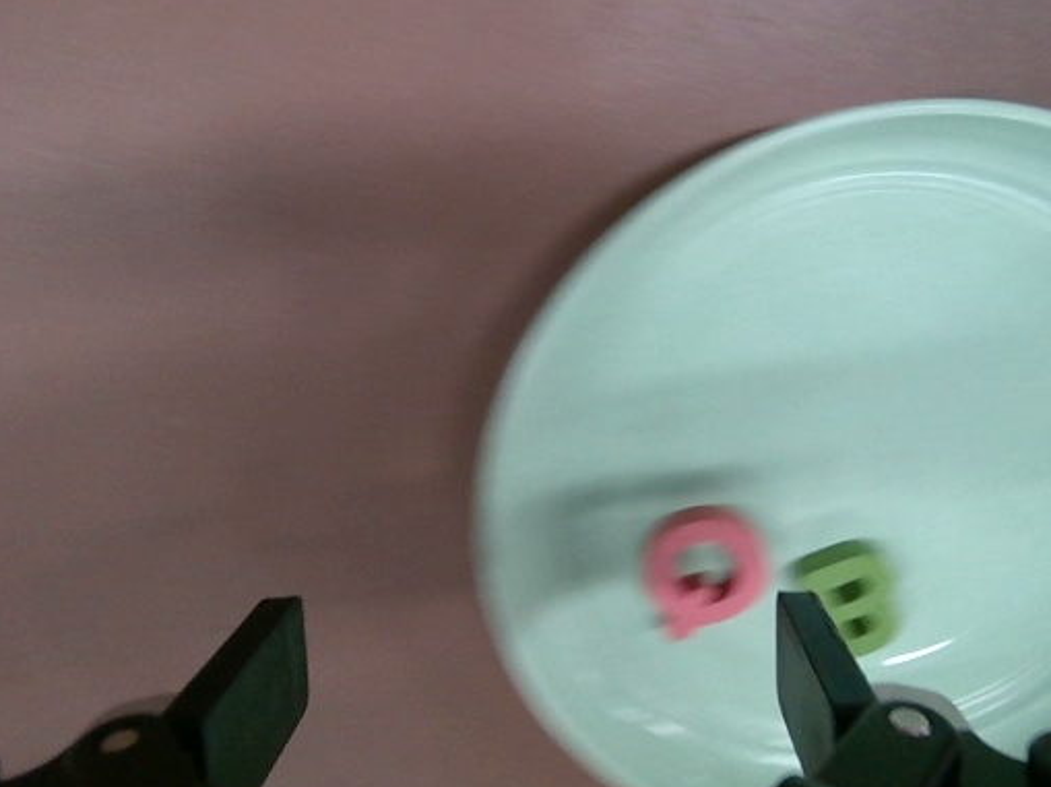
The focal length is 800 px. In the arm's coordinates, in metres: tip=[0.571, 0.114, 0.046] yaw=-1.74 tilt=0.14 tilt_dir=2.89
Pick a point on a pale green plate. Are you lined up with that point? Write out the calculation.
Pale green plate: at (930, 329)
Spot straight below the gripper: (550, 514)
Error right in the picture ≈ 0.096 m
Error up in the picture ≈ 0.045 m
Picture right, in the arm's axes = (cos(yaw), sin(yaw)) = (cos(-1.74), sin(-1.74)) = (-0.168, -0.986)
Picture up, in the arm's axes = (-sin(yaw), cos(yaw)) = (0.986, -0.168)
Move = error right × picture right + error up × picture up = 0.096 × (-0.168, -0.986) + 0.045 × (0.986, -0.168) = (0.028, -0.102) m
New position = tip + move = (0.571, 0.114) + (0.028, -0.102) = (0.599, 0.012) m
Length of the move = √(0.028² + (-0.102)²) = 0.106 m
Lined up (within 0.02 m)? 0.106 ≥ 0.02, so no
